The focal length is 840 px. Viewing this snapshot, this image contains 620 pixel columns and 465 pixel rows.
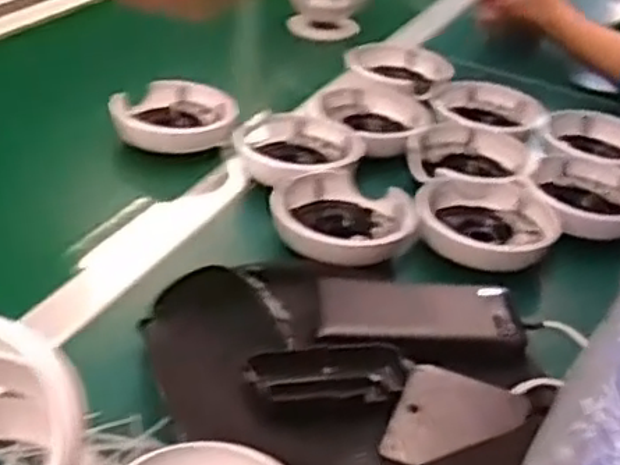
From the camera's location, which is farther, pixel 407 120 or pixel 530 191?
pixel 407 120

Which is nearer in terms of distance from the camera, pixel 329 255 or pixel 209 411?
pixel 209 411

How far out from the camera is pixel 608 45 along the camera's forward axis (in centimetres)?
108.2

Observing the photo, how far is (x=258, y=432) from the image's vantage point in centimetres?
52.2

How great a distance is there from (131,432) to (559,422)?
26.1cm

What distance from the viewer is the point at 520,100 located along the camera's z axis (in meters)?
0.943

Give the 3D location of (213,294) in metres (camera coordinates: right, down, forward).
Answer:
(-0.069, 0.045, 0.596)

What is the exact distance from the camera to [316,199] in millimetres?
758

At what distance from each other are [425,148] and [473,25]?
0.458 metres

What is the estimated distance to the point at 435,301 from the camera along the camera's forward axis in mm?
672

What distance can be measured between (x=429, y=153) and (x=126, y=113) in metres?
0.304

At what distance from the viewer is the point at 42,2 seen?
127.3 cm

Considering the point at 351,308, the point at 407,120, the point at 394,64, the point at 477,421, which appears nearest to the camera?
the point at 477,421

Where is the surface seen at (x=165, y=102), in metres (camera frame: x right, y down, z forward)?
(-0.150, -0.134, 0.878)

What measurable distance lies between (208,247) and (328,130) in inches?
7.07

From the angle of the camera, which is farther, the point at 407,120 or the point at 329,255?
the point at 407,120

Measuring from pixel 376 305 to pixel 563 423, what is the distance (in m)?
0.287

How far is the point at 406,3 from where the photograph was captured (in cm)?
162.8

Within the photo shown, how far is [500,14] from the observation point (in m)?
1.205

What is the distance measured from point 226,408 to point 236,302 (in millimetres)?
83

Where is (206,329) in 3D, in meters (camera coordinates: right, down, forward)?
(-0.073, 0.068, 0.586)

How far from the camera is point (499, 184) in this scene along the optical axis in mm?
766

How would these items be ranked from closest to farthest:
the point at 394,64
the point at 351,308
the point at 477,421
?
the point at 477,421 → the point at 351,308 → the point at 394,64
